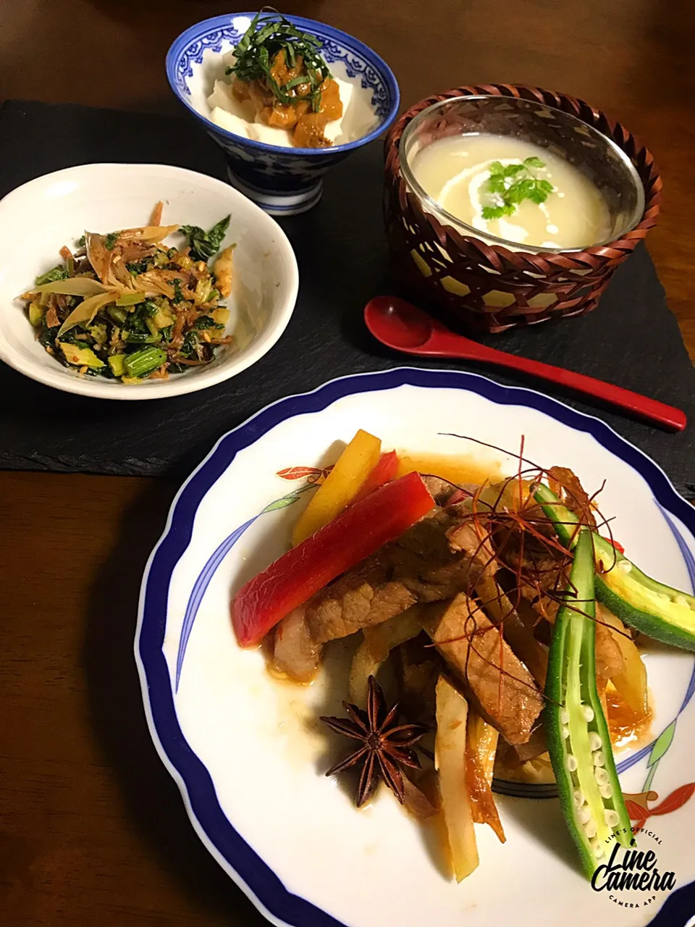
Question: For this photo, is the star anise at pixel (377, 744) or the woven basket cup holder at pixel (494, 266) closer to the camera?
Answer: The star anise.

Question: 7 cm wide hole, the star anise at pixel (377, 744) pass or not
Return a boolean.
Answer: True

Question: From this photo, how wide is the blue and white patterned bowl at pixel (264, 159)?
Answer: Around 10.1 cm.

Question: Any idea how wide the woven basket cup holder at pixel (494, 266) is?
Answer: Around 11.4 cm.

